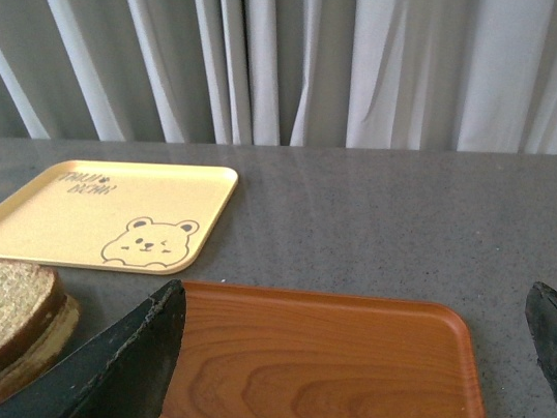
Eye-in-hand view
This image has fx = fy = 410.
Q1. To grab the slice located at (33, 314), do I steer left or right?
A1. left

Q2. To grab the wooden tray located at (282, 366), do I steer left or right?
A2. left

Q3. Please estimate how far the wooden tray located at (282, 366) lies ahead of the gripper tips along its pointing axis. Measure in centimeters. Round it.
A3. approximately 16 cm

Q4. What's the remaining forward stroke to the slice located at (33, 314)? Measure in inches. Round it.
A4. approximately 6 in

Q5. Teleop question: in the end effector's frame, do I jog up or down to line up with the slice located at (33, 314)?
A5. down

